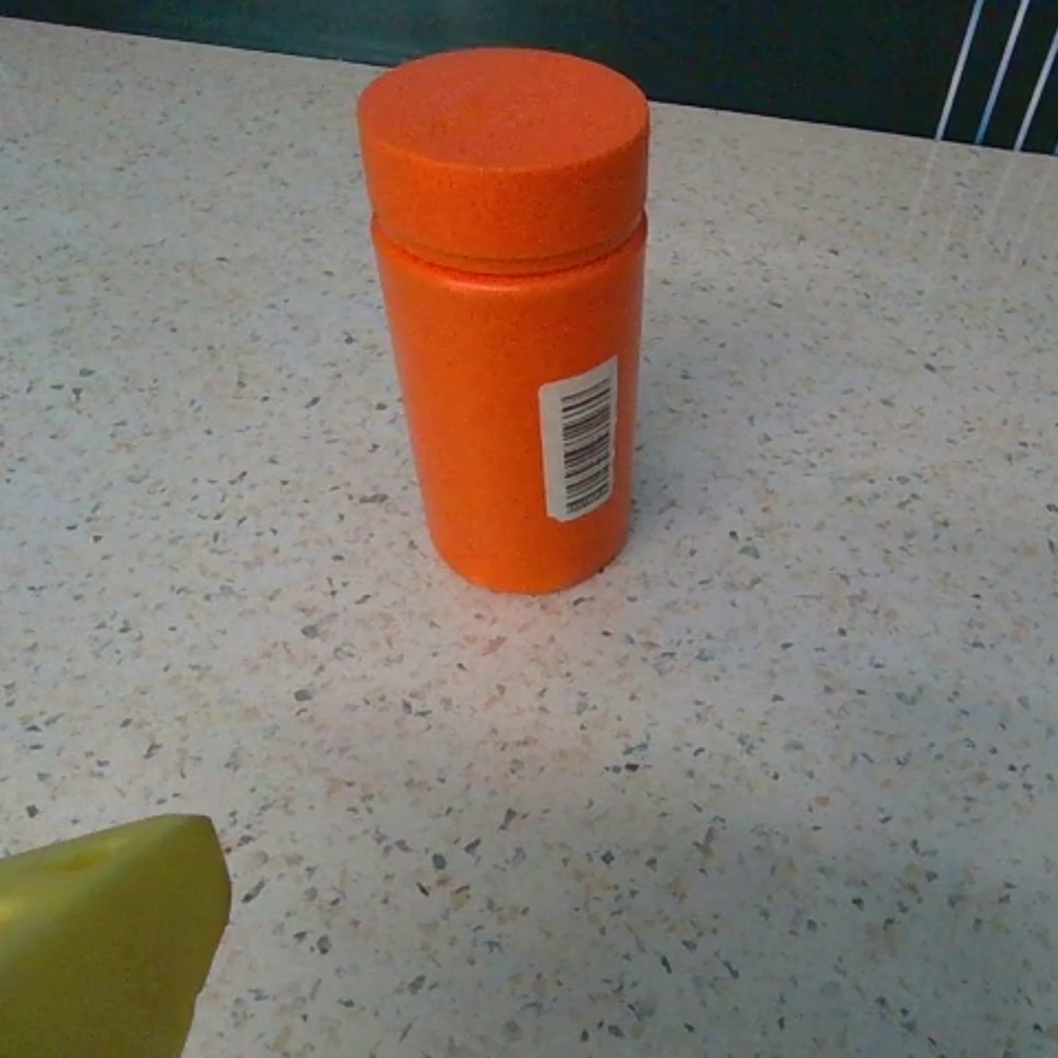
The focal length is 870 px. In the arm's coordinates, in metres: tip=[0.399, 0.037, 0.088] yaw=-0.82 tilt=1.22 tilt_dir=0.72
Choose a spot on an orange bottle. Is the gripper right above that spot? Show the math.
Orange bottle: pixel (510, 320)
Where the gripper would land: (618, 1044)
Offset right in the image ≈ -0.024 m
Offset up in the image ≈ 0.093 m
Image right, in the arm's axes = (cos(yaw), sin(yaw)) = (cos(-0.82), sin(-0.82)) = (0.682, -0.731)
Image up, in the arm's axes = (-sin(yaw), cos(yaw)) = (0.731, 0.682)
Move = offset right · image right + offset up · image up = -0.024 · (0.682, -0.731) + 0.093 · (0.731, 0.682) = (0.052, 0.081) m
Target = tip + move = (0.399, 0.037) + (0.052, 0.081) = (0.451, 0.118) m
Distance to move = √(0.052² + 0.081²) = 0.096 m
Lined up (within 0.02 m)? 0.096 ≥ 0.02, so no
